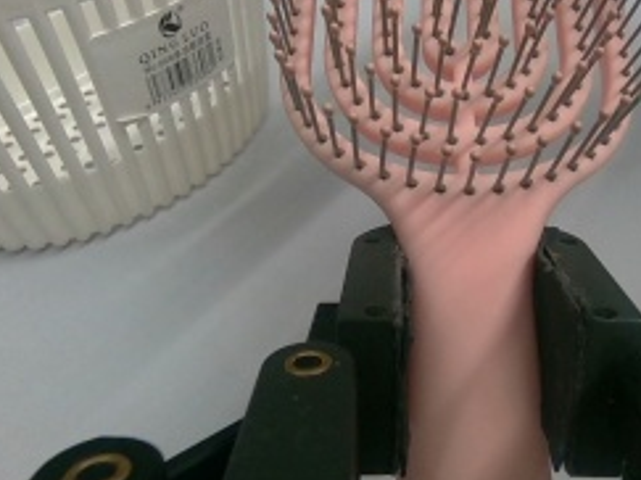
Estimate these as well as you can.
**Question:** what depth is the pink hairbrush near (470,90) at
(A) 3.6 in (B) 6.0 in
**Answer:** (A)

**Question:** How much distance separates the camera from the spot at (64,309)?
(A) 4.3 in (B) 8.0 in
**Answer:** (B)

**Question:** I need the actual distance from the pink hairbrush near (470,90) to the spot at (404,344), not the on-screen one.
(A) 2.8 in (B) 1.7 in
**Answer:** (B)

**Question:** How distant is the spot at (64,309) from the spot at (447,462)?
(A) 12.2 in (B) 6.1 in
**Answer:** (B)

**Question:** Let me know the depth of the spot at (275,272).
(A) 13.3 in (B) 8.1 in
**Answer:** (B)

